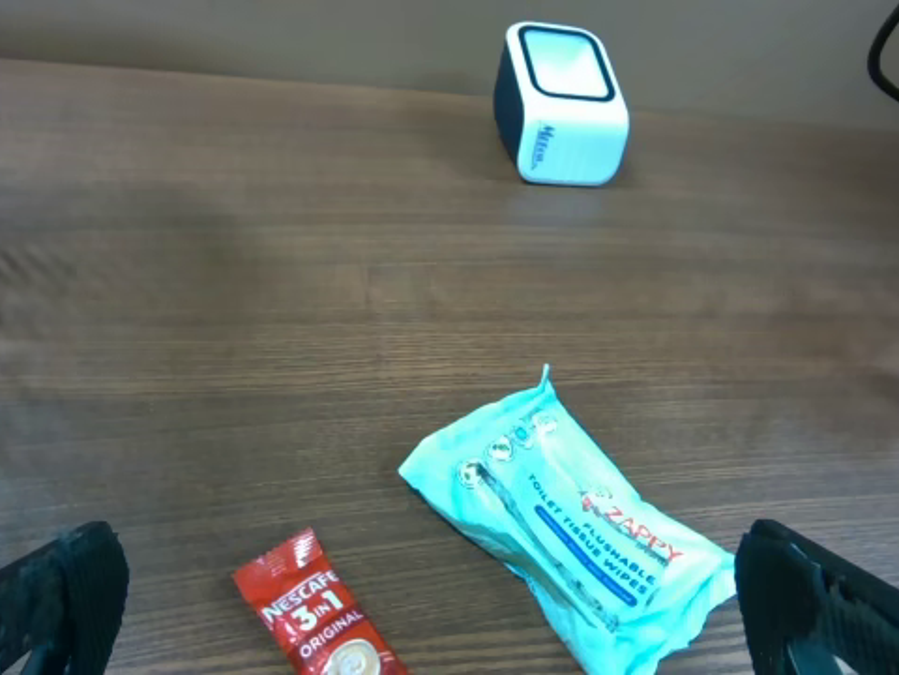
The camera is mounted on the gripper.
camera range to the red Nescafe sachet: 21.3 cm
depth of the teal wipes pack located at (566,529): 23.9 cm
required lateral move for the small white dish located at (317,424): not in the image
